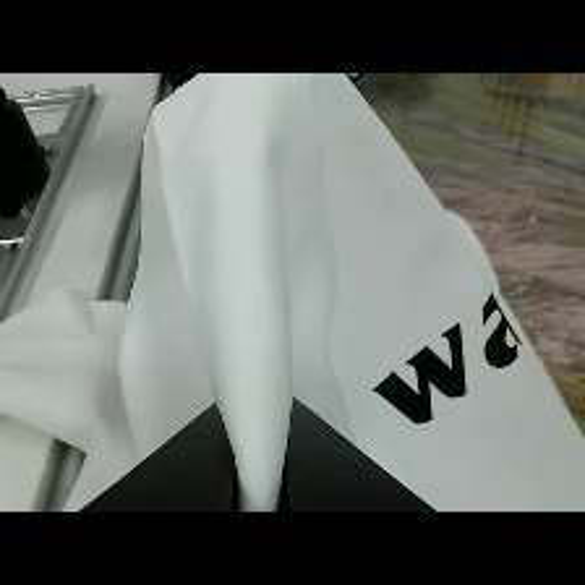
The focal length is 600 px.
(1) Taking 42 inches as the threshold, is point [61, 468] beyond it from the camera? True or false?
Solution: false
(2) Find the depth of point [35, 103]. Answer in a sentence.
Solution: From the lens, point [35, 103] is about 31 inches away.
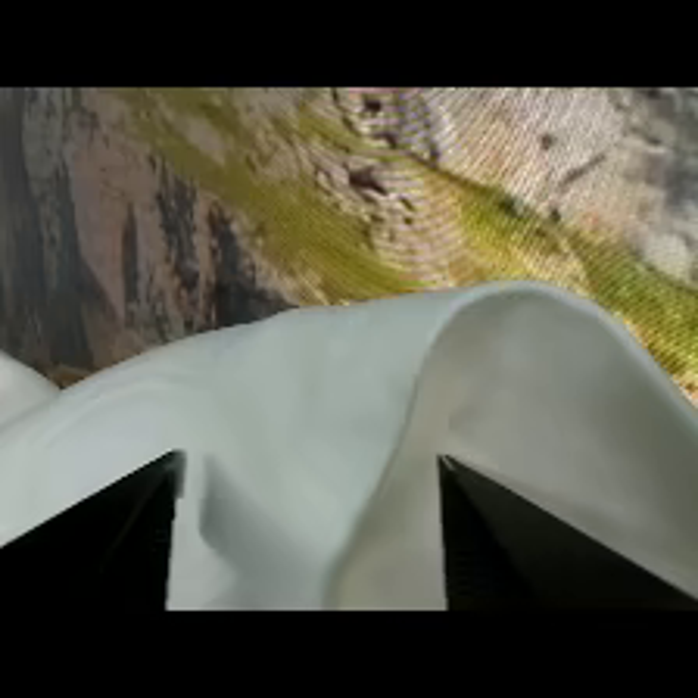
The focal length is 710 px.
(3) Taking 6.3 inches as the threshold, is point [409, 176] beyond it from the camera? True or false?
Solution: true
(4) Find the depth of point [690, 303]. Answer in a sentence.
Solution: From the lens, point [690, 303] is about 8 inches away.
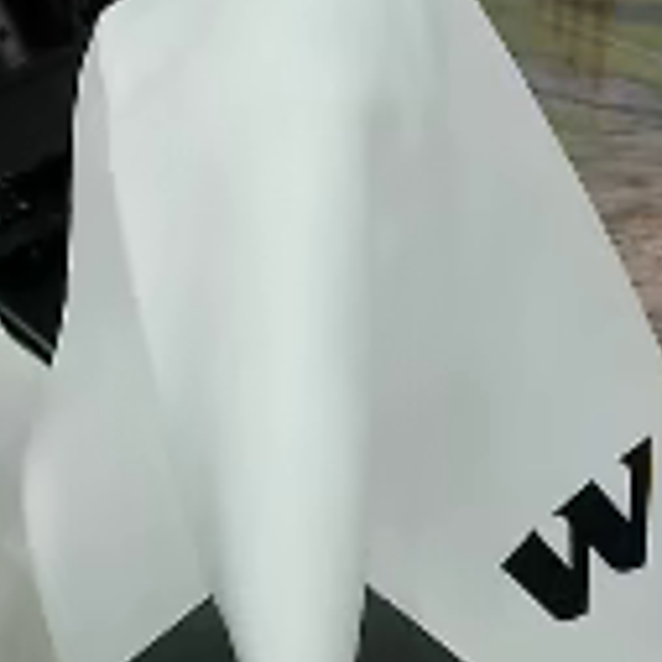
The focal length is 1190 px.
(5) Taking 30 inches as the threshold, is point [643, 242] beyond it from the camera? True or false?
Solution: false
(6) Find the depth of point [659, 247]. Answer in a sentence.
Solution: From the lens, point [659, 247] is about 22 inches away.
